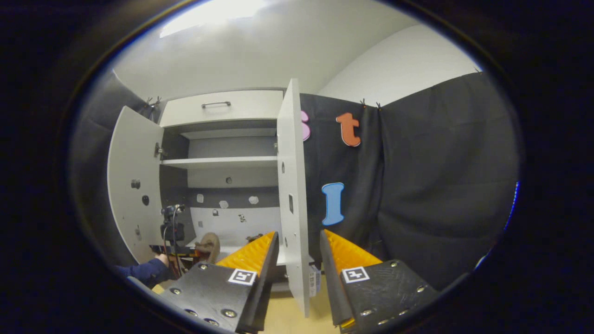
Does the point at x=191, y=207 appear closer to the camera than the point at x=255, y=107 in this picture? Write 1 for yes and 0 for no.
0
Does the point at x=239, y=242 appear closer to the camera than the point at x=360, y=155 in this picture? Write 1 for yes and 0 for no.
1
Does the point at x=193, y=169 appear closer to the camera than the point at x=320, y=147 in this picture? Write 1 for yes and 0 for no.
1
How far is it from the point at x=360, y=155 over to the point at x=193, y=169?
103.0 cm
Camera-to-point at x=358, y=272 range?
6.3 cm
